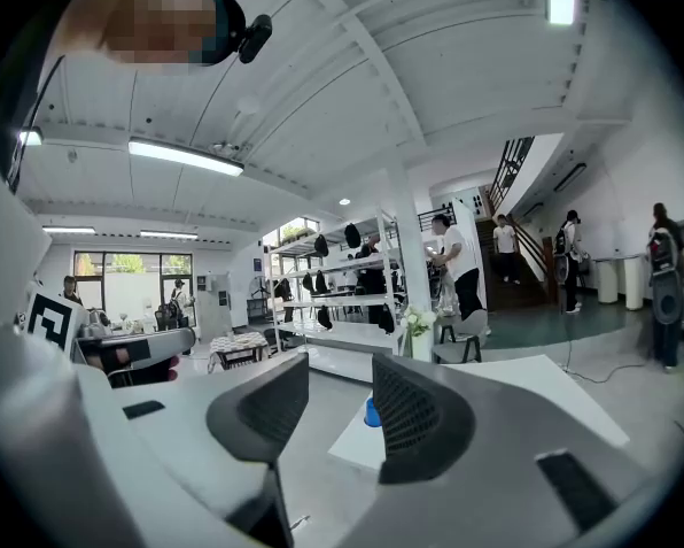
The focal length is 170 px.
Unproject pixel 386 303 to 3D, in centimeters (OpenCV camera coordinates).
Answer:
(41.4, 28.0, 158.4)

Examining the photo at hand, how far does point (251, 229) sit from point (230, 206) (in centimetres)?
106.0

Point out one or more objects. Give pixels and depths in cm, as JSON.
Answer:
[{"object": "blue cup", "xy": [371, 414], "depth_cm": 44.7}]

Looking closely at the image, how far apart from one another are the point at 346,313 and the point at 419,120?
4.671 meters

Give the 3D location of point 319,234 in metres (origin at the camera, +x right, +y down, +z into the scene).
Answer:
(-0.268, -0.470, 2.041)

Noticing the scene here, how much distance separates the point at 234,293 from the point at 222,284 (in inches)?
18.94

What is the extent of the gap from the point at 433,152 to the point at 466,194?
15.887 feet

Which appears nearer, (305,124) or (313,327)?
(305,124)

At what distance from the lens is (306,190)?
2780 mm

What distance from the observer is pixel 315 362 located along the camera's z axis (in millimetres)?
2358

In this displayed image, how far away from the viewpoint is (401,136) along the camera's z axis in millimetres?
1721

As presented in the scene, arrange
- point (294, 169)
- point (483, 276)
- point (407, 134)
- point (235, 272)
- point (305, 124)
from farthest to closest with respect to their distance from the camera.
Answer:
point (235, 272), point (483, 276), point (294, 169), point (407, 134), point (305, 124)

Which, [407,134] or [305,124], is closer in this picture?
[305,124]

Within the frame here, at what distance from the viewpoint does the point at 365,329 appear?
217.6 centimetres

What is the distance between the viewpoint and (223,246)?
4788 millimetres

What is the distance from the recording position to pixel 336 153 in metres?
2.012

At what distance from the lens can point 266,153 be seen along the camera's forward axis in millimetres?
1806

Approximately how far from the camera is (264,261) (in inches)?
224.82
